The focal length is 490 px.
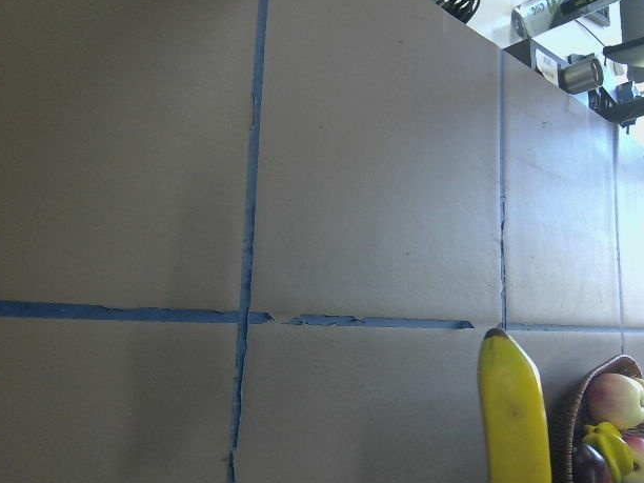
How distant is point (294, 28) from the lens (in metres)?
0.470

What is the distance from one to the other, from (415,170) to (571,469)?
451mm

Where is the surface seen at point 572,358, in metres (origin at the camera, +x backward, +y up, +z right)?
(-0.763, -0.183, 0.393)

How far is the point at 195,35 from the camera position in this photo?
40.3cm

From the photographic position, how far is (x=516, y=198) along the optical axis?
70.0cm

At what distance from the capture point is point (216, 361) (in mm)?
386

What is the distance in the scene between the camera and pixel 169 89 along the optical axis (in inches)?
15.14

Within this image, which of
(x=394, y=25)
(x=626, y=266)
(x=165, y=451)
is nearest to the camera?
(x=165, y=451)

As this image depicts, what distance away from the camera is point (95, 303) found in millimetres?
335

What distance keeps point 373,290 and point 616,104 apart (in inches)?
39.55

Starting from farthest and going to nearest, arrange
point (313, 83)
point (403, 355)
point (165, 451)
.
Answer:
point (403, 355) > point (313, 83) > point (165, 451)

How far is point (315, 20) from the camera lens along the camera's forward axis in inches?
19.26

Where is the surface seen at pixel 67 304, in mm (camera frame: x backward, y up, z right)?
(-324, -42, -168)

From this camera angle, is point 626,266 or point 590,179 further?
point 626,266

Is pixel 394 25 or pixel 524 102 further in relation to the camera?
pixel 524 102

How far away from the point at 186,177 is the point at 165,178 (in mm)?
17

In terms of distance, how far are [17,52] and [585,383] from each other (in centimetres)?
74.9

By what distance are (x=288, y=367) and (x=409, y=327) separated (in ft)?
0.534

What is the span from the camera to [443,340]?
566mm

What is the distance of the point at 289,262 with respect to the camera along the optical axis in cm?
44.0

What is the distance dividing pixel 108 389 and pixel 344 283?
22.9 cm

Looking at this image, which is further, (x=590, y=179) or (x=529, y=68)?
(x=590, y=179)

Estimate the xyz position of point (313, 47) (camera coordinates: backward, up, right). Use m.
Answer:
(-0.484, 0.191, -0.009)
